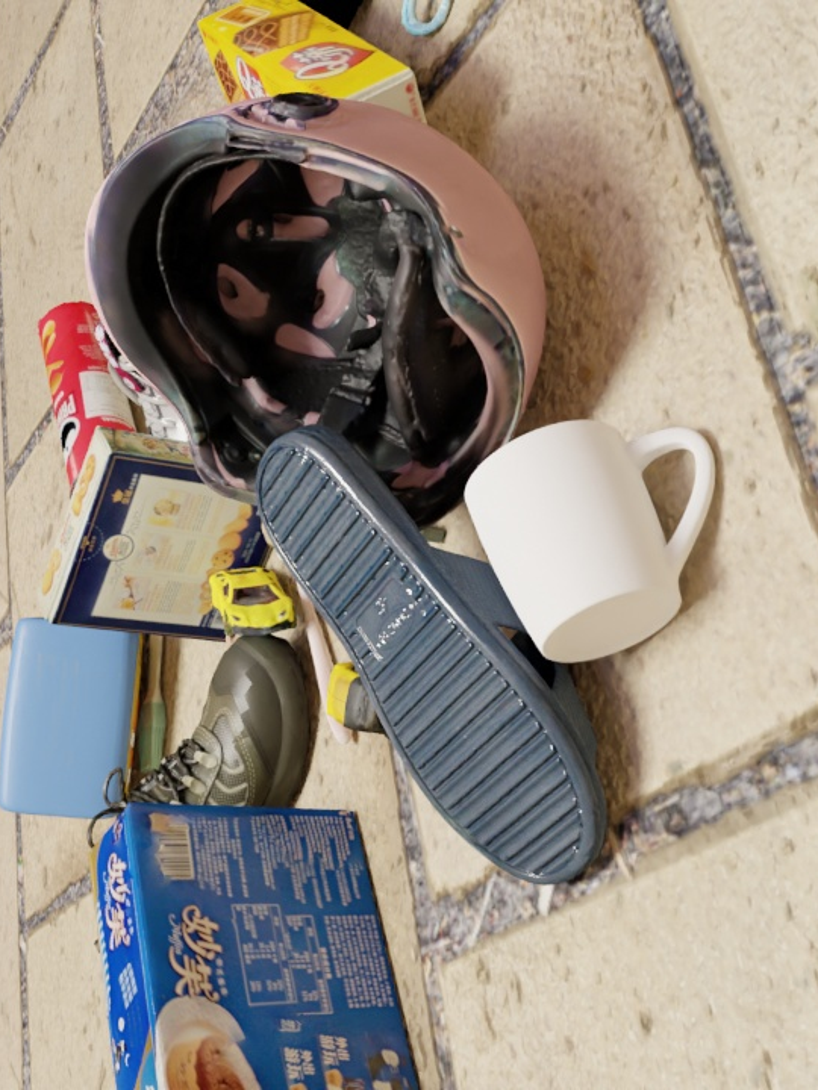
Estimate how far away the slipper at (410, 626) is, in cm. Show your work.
Edge pixels: (297, 429), (578, 877)
Real span across the view ≈ 26.8 cm
Span in pixels = √((578 - 297)² + (877 - 429)²) = 529 px
Focal length ≈ 1390 px
Distance = focal length · real span / span in pixels = 1390 · 26.8 / 529 = 70.4 cm
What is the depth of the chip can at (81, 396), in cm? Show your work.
Edge pixels: (39, 320), (75, 483)
Real span across the view ≈ 15.1 cm
Span in pixels = √((75 - 39)² + (483 - 320)²) = 167 px
Distance = focal length · real span / span in pixels = 1390 · 15.1 / 167 = 125.7 cm
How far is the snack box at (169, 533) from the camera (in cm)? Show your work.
Edge pixels: (184, 444), (121, 630)
Real span across the view ≈ 13.9 cm
Span in pixels = √((184 - 121)² + (630 - 444)²) = 196 px
Distance = focal length · real span / span in pixels = 1390 · 13.9 / 196 = 98.6 cm
